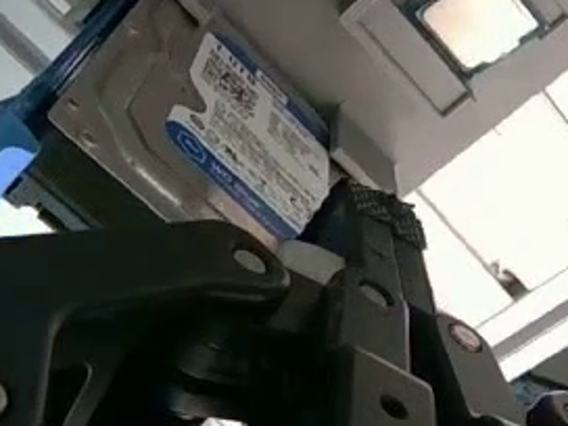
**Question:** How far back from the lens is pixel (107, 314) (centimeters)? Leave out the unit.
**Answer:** 9.3

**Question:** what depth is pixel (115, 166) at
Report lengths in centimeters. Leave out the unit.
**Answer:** 17.7

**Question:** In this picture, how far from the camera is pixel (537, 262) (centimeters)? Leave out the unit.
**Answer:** 35.9

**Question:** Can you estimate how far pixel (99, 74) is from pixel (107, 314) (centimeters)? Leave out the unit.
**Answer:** 11.6

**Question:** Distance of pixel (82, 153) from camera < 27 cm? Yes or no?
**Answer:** yes

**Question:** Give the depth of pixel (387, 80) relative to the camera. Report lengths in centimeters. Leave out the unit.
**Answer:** 31.3

